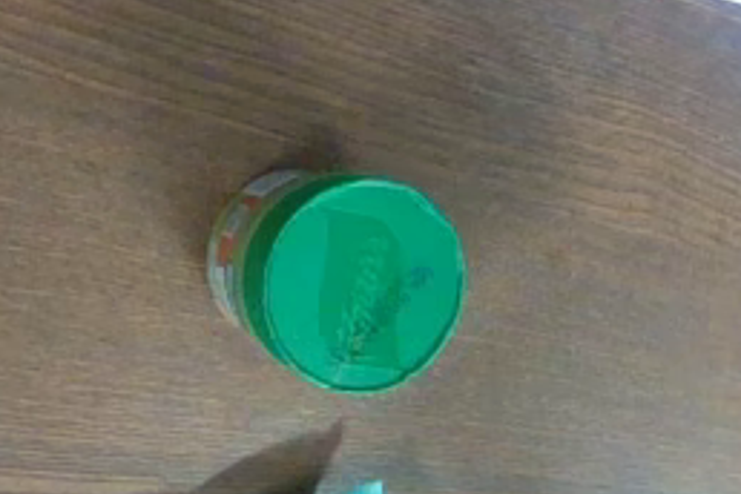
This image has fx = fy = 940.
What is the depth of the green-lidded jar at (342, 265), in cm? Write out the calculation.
True size ≈ 6.3 cm
Edges: (279, 360), (397, 183)
Size in pixels = √((397 − 279)² + (360 − 183)²) = 213 px
Depth = focal length × true size / size in pixels = 940 × 6.3 / 213 = 27.8 cm
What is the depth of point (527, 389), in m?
0.403
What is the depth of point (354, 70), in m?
0.362
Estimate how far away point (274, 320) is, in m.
0.271
